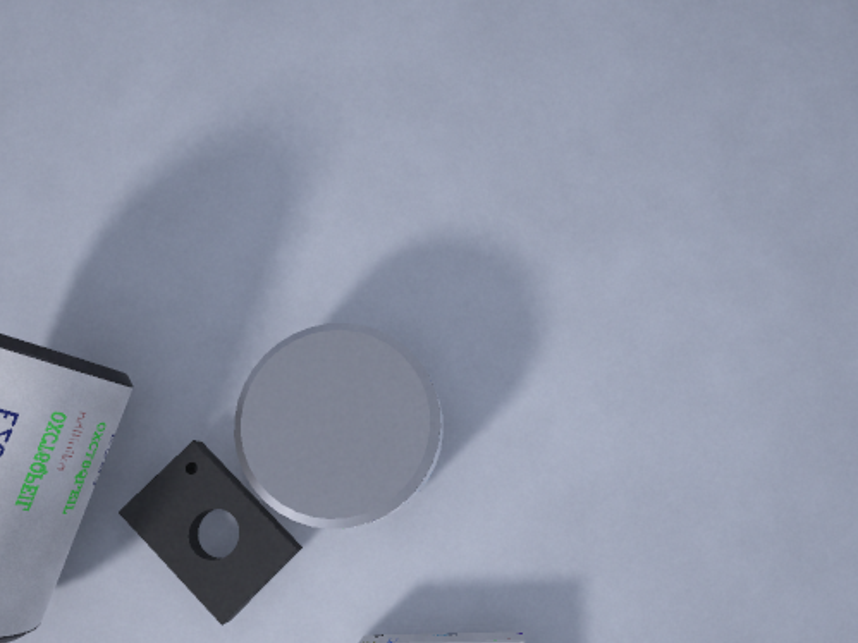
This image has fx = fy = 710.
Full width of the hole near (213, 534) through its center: 2 centimetres
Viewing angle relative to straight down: 14°
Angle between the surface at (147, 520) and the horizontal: 0°
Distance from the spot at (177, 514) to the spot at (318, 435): 8 centimetres
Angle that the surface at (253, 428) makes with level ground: 0°
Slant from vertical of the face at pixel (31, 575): 13°
